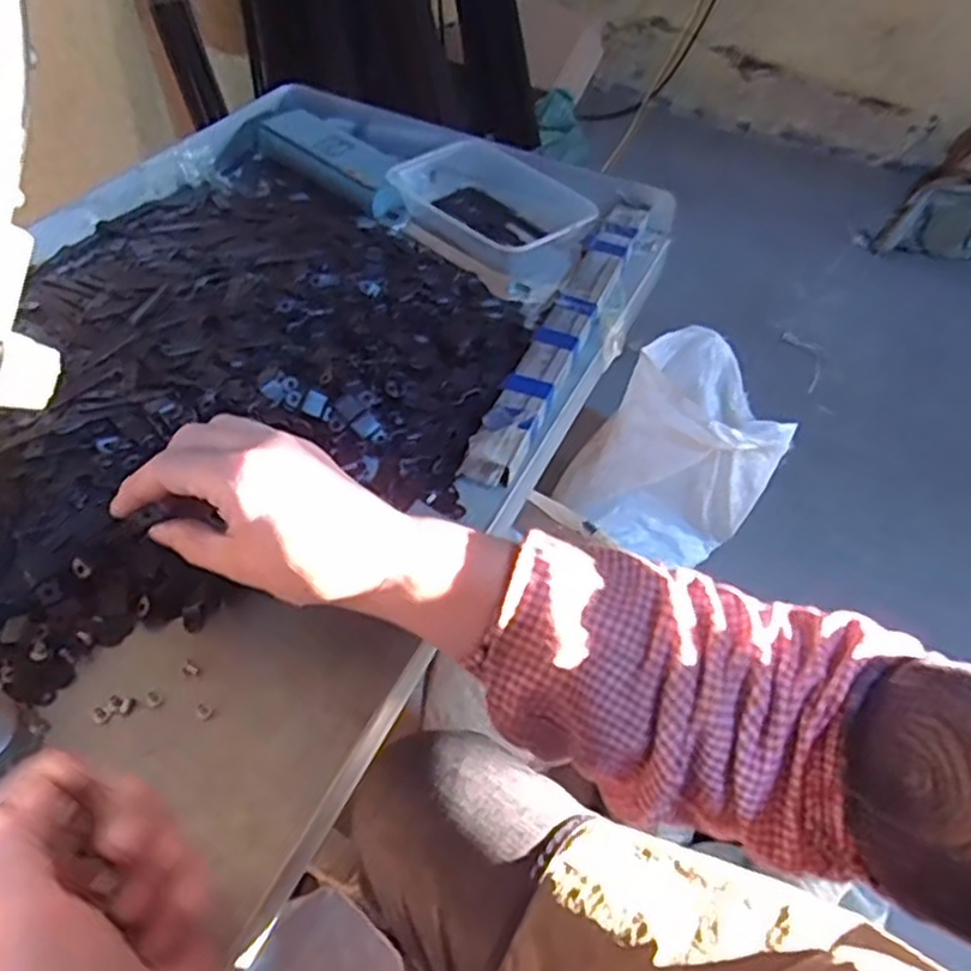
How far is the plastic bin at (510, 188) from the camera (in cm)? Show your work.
Edges: (395, 165), (566, 275)
Actual size ~ 17.2 cm
Size in pixels = sqrt((566 - 395)**2 + (275 - 165)**2) = 203 px
Focal length ~ 790 px
Depth = focal length * actual size / size in pixels = 790 * 17.2 / 203 = 66.9 cm
